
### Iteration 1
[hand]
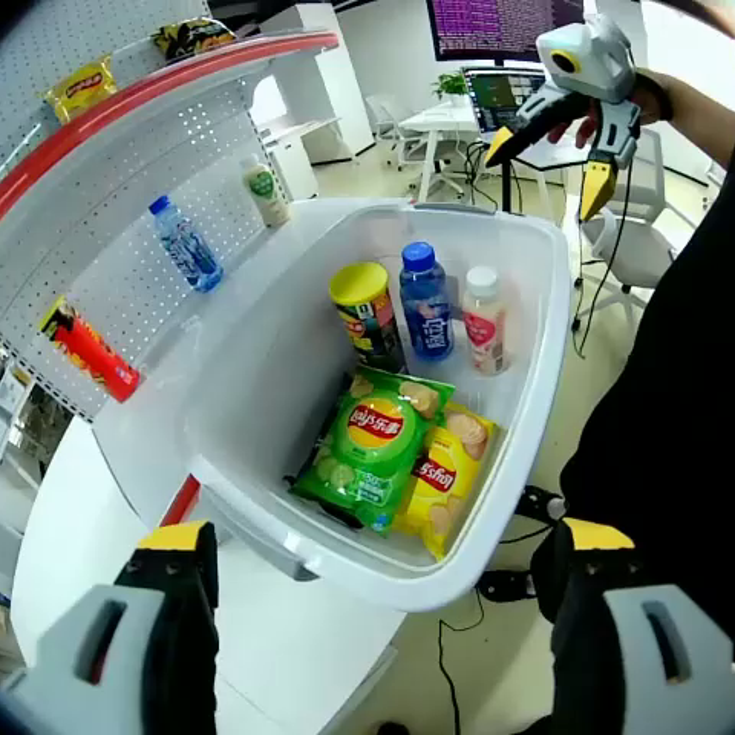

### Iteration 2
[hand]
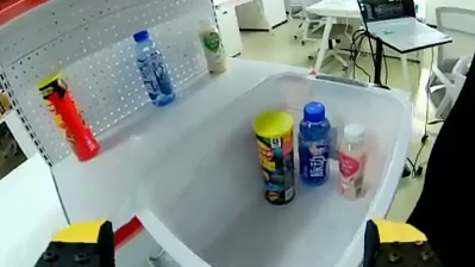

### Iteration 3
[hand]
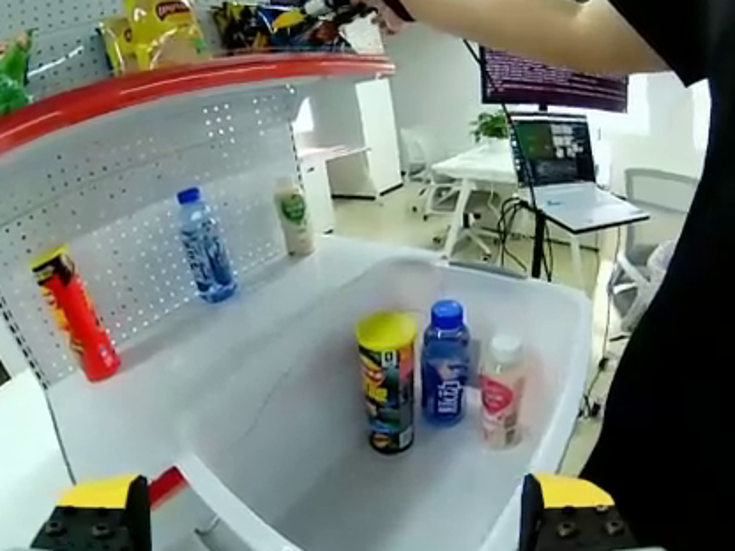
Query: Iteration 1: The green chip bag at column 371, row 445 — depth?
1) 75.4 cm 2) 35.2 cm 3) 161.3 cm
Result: 2
